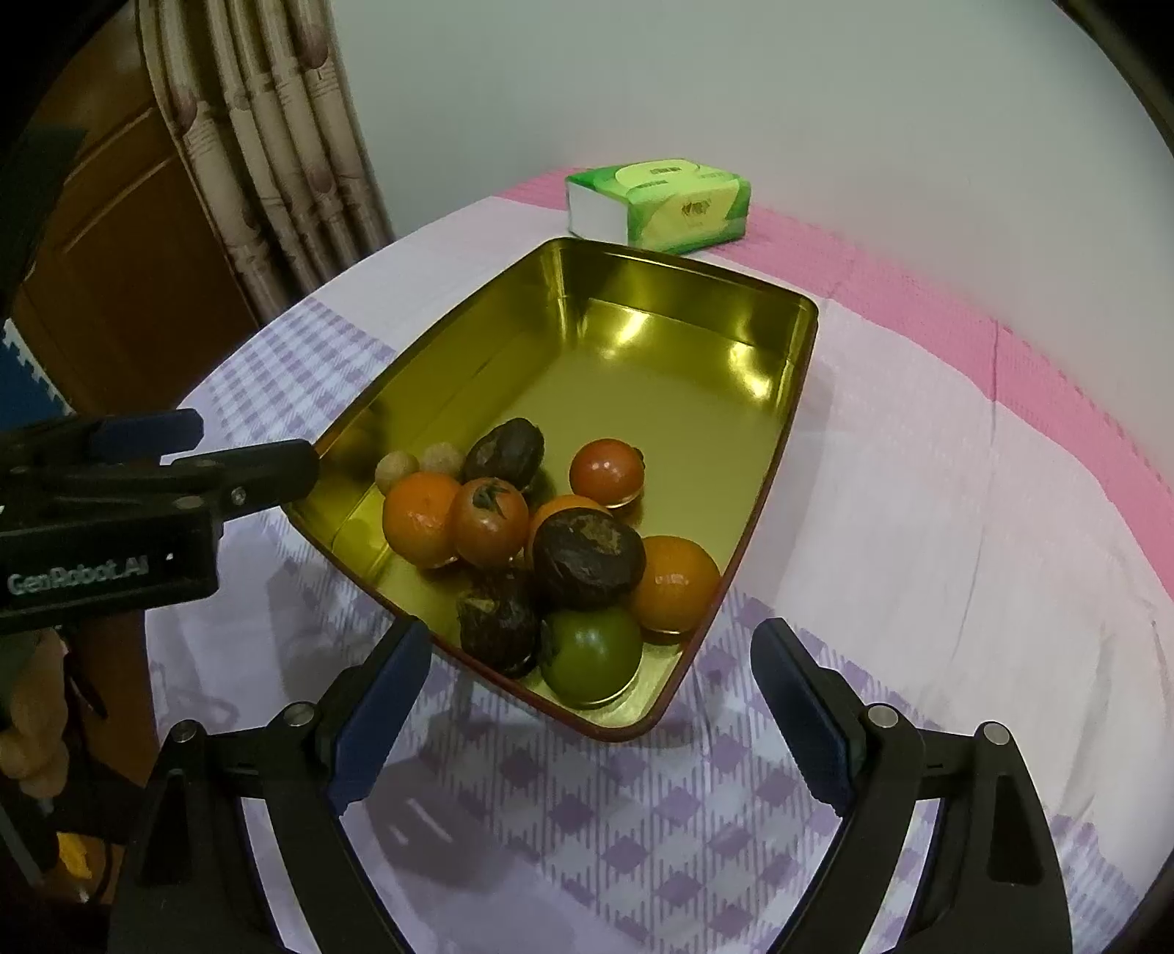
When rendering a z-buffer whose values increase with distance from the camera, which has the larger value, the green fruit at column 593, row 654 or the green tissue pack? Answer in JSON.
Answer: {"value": "the green tissue pack"}
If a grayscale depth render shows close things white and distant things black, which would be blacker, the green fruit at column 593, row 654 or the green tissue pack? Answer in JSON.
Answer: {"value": "the green tissue pack"}
